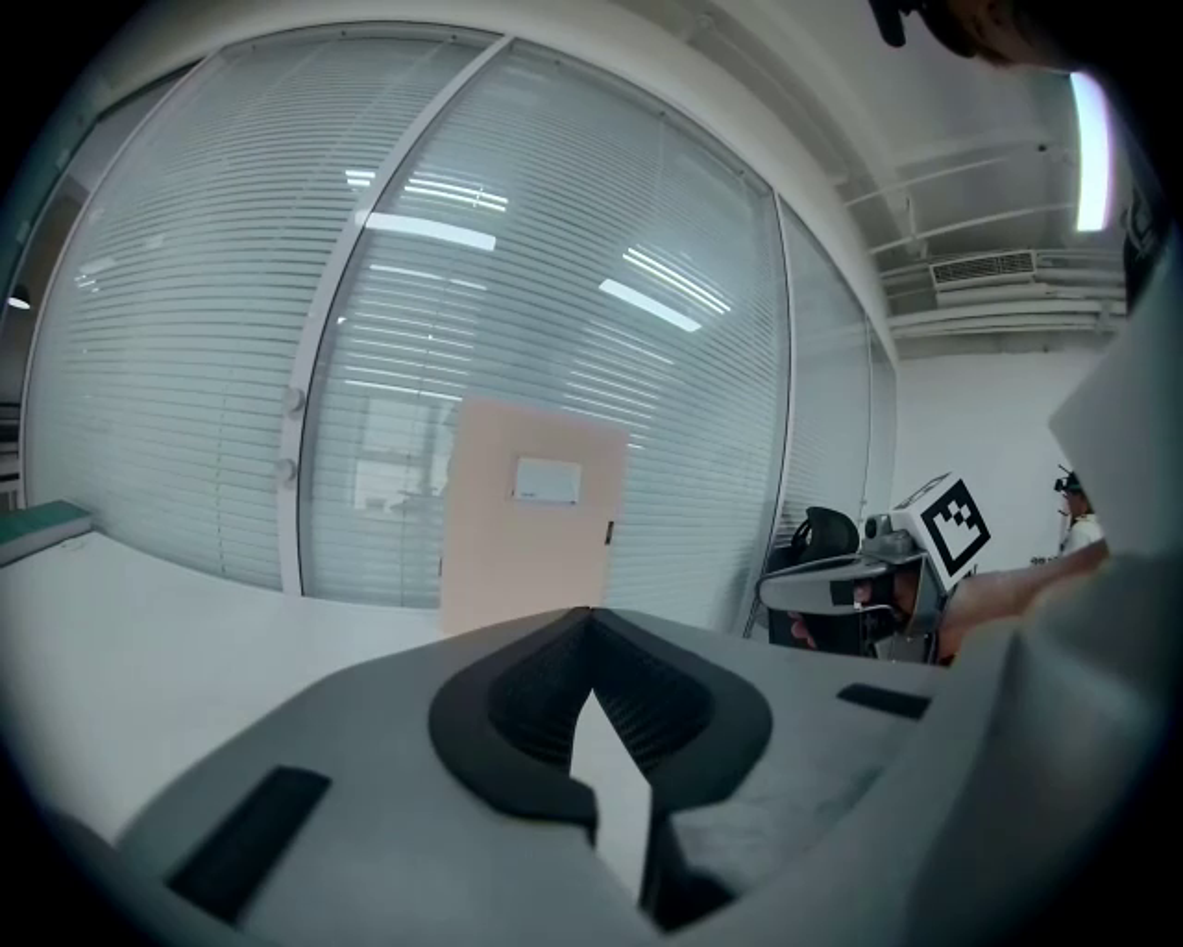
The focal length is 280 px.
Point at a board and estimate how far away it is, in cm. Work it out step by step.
Position in the image: (529, 526)
Opposite edges: (444, 513), (611, 536)
Apparent span = sqrt((611 - 444)^2 + (536 - 513)^2) = 169 px
Real span ≈ 23.7 cm
Depth = focal length * real span / apparent span = 280 * 23.7 / 169 = 39.3 cm
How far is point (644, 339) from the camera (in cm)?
53.5
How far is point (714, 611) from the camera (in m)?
0.713
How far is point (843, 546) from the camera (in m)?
0.719
